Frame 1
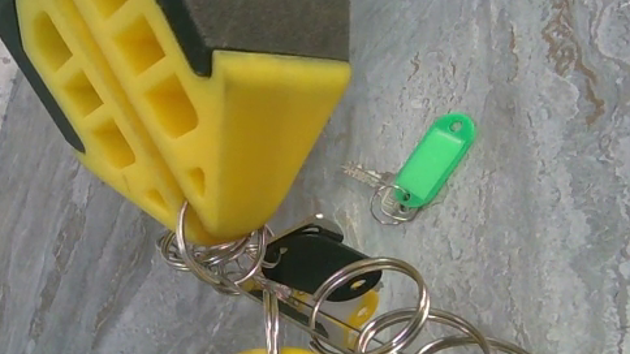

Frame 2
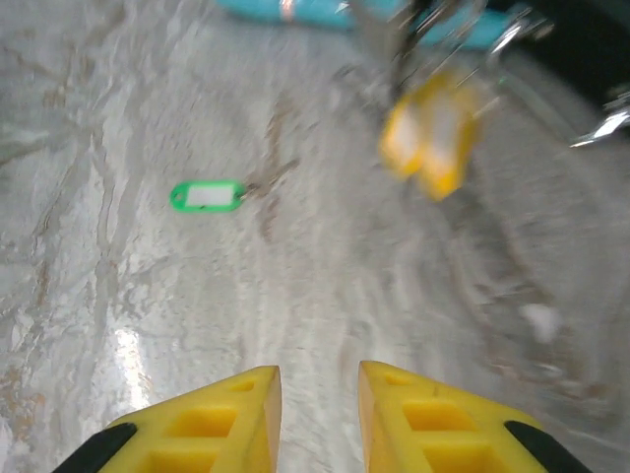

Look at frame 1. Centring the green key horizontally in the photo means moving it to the left.
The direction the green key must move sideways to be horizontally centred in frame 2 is right.
